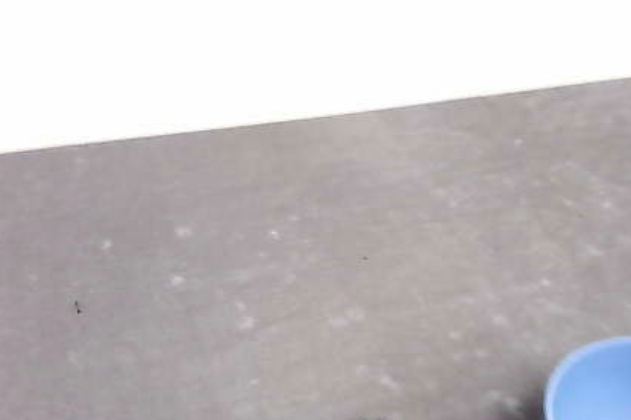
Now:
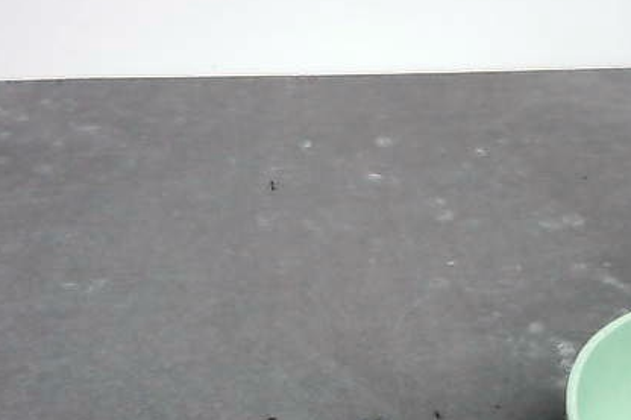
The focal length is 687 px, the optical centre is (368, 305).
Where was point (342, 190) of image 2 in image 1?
[147, 304]
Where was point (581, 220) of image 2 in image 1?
[362, 312]
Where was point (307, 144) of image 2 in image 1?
[107, 244]
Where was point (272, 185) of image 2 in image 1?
[77, 307]
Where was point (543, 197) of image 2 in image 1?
[330, 288]
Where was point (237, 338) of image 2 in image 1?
out of view
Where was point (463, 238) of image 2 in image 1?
[263, 350]
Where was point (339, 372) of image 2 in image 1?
out of view
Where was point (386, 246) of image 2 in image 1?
[194, 371]
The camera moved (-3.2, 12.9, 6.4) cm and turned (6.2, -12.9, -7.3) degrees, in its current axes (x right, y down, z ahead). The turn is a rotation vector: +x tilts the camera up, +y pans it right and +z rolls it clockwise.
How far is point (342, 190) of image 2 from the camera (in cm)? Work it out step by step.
Match in image 1: (147, 304)
Lens distortion: small
With the camera's turn undone = (147, 304) rotated by (-6.2, 12.9, 7.3) degrees = (305, 360)
Disparity in y = 360 - 190 = 170 px
Pixels from centre = 360 - 305 = 55 px
Depth = (focal length × move down - pixels from centre × move ahead) / disparity = (687 × 12.9 - 55 × 6.4) / 170 = (8862.3 - 352) / 170 = 8510.3 / 170 = 50.1 cm
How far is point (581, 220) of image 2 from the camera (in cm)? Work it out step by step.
Match in image 1: (362, 312)
Lens distortion: small
With the camera's turn undone = (362, 312) rotated by (-6.2, 12.9, 7.3) degrees = (514, 397)
Disparity in y = 397 - 220 = 177 px
Pixels from centre = 397 - 305 = 92 px
Depth = (focal length × move down - pixels from centre × move ahead) / disparity = (687 × 12.9 - 92 × 6.4) / 177 = (8862.3 - 588.8) / 177 = 8273.5 / 177 = 46.7 cm
